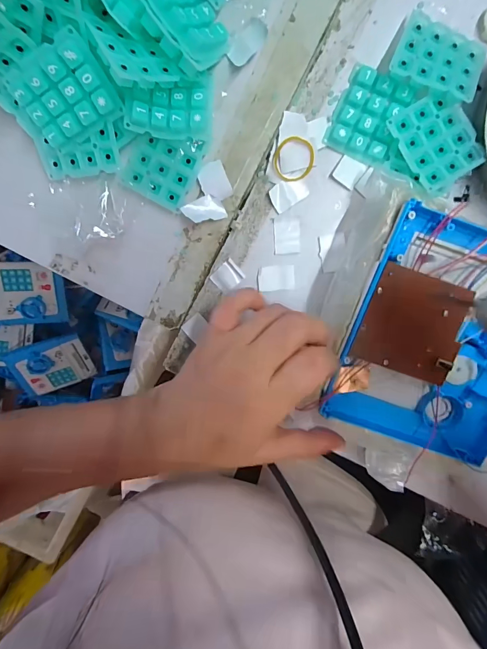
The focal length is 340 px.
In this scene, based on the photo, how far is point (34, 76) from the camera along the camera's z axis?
202 millimetres

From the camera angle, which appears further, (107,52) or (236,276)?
(236,276)

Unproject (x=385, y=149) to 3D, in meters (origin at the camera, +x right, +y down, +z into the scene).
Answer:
(0.104, -0.128, 0.244)

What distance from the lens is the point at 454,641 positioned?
20.0 cm

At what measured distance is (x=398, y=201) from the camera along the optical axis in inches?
9.05

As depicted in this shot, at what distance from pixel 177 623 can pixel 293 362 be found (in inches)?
5.43

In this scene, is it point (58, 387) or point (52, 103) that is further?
point (58, 387)

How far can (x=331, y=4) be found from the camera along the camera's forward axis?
0.224 m

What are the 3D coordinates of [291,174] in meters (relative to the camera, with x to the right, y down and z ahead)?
(0.037, -0.116, 0.257)

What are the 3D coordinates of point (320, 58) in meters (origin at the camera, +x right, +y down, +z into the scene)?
(0.056, -0.193, 0.240)

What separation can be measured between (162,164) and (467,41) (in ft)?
0.751

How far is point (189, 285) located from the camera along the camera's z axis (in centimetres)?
26.8

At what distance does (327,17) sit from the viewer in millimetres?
225

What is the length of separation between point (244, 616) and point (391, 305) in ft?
0.665

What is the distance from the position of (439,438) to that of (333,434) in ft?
0.314

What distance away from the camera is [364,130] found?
0.802ft

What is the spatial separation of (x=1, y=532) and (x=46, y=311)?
41.6cm

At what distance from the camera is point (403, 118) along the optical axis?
0.763 ft

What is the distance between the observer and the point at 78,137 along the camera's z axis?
22.9 centimetres

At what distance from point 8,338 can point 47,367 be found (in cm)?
10.7

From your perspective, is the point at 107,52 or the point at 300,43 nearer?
the point at 107,52

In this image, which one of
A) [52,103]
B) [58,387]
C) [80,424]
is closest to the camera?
[52,103]

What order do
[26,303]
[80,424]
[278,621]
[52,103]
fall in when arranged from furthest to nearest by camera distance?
1. [26,303]
2. [80,424]
3. [52,103]
4. [278,621]
